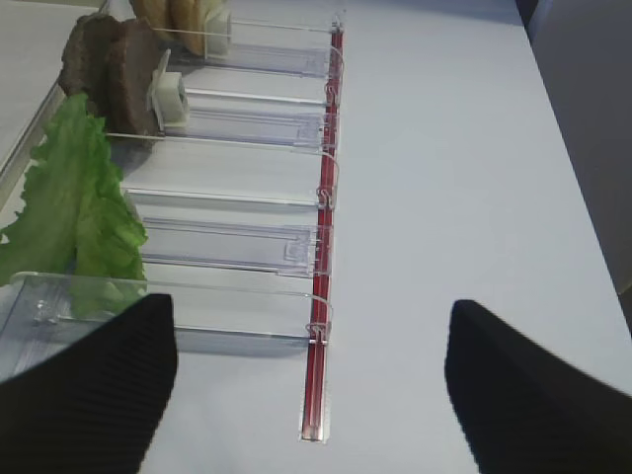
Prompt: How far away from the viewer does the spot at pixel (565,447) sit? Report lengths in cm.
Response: About 7.0 cm.

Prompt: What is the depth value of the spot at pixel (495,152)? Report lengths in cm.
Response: About 40.4 cm.

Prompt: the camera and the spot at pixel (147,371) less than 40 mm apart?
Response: Nope.

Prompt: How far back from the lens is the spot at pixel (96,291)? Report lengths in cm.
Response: About 26.6 cm.

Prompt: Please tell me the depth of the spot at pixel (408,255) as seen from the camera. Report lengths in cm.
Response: About 33.8 cm.

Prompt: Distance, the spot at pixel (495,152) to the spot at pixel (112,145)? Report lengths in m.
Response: About 0.306 m.

